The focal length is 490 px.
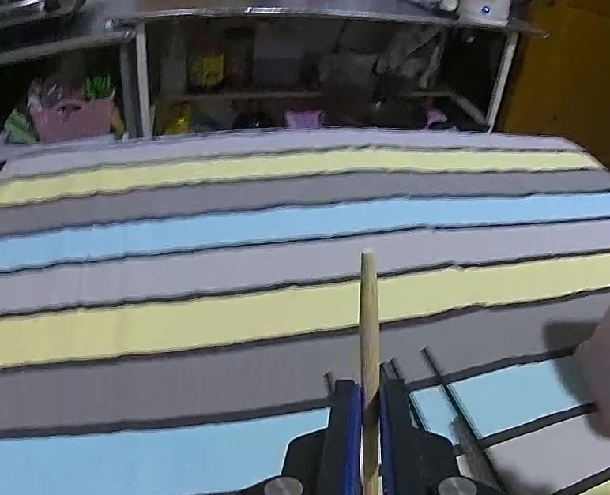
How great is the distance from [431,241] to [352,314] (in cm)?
11.7

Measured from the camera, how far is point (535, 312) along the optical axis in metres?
0.35

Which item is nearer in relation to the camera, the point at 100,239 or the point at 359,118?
the point at 100,239

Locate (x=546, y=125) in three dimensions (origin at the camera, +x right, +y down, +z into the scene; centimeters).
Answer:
(85.8, -45.2, 156.1)

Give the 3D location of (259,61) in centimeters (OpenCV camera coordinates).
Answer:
(-15.3, -57.9, 143.6)

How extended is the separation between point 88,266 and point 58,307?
0.155 feet

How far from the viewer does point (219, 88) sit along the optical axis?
1.45 m

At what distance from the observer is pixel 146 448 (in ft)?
0.84

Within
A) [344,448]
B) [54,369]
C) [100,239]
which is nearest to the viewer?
[344,448]

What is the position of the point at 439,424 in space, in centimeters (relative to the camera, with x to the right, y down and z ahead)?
(8.1, 10.9, 27.7)

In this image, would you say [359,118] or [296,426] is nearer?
[296,426]

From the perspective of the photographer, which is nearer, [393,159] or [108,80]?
[393,159]

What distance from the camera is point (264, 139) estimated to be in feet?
1.80

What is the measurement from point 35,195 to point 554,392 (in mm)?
498

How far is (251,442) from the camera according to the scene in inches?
10.41

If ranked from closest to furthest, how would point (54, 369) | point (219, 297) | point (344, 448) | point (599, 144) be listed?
point (344, 448), point (54, 369), point (219, 297), point (599, 144)

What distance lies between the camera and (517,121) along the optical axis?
1.52 metres

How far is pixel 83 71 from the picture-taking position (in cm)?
106.7

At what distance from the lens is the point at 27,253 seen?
376 millimetres

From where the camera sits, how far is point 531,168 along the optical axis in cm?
54.9

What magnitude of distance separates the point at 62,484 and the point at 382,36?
156.9 cm

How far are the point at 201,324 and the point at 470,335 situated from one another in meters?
0.19

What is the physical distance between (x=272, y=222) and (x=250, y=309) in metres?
0.10
